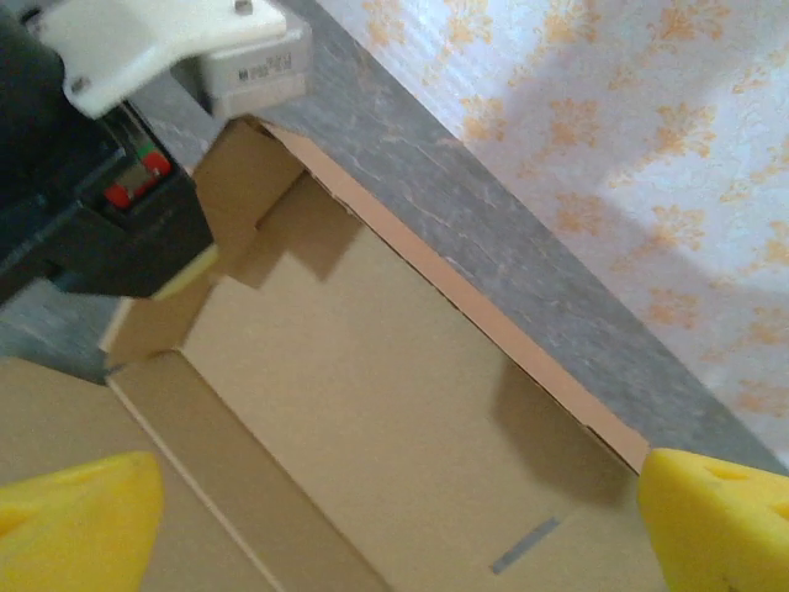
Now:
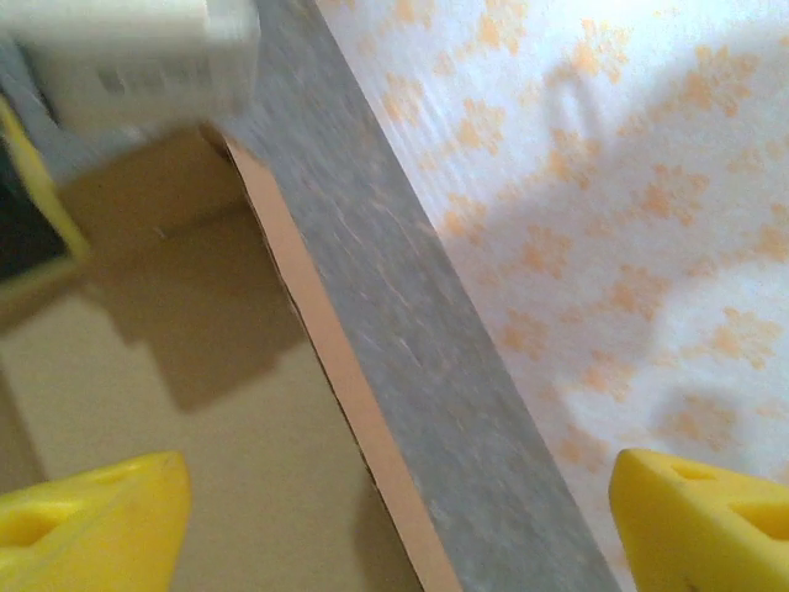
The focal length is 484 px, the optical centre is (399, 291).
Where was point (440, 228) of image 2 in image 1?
[464, 137]
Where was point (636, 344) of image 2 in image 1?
[698, 186]
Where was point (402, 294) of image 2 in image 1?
[438, 214]
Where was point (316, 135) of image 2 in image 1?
[311, 93]
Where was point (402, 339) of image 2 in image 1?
[449, 257]
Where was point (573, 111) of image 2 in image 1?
out of view
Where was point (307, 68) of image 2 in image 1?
hidden
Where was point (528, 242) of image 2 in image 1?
[553, 119]
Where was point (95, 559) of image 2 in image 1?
on the gripper
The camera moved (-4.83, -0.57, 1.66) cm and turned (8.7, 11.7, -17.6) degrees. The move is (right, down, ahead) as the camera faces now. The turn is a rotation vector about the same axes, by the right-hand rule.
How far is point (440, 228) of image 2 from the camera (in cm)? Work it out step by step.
Same point in image 1: (464, 137)
Lens distortion: small
With the camera's turn undone = (464, 137) rotated by (-8.7, -11.7, 17.6) degrees = (396, 226)
Disparity in x = 396 − 440 = -44 px
Pixels from centre = 396 − 399 = -3 px
Depth = (focal length × move right − pixels from centre × move ahead) / disparity = (484 × (-4.83) − (-3) × 1.66) / (-44) = (-2337.72 − (-4.98)) / (-44) = -2332.74 / (-44) = 53.0 cm
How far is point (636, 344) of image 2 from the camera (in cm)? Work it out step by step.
Same point in image 1: (698, 186)
Lens distortion: small
With the camera's turn undone = (698, 186) rotated by (-8.7, -11.7, 17.6) degrees = (580, 337)
Disparity in x = 580 − 636 = -56 px
Pixels from centre = 580 − 399 = 181 px
Depth = (focal length × move right − pixels from centre × move ahead) / disparity = (484 × (-4.83) − 181 × 1.66) / (-56) = (-2337.72 − 300.46) / (-56) = -2638.18 / (-56) = 47.1 cm
